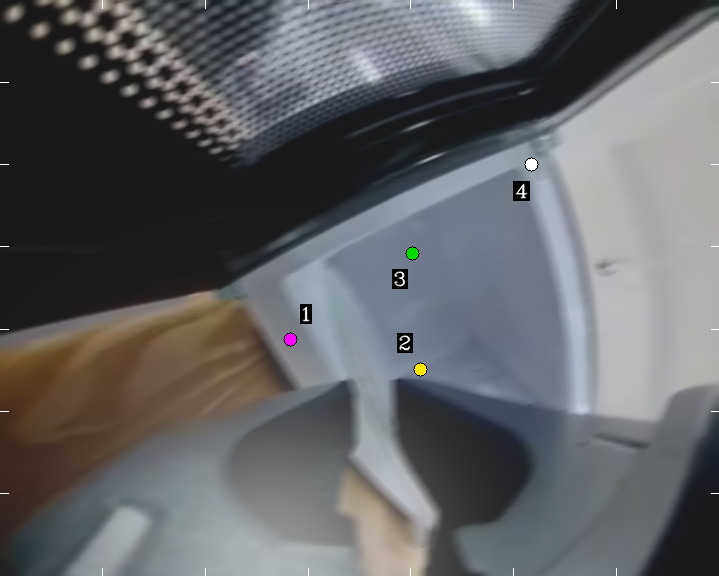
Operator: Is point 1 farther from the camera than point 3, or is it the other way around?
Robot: point 3
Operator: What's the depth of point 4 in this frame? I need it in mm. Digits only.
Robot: 109
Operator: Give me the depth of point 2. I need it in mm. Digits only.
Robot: 409
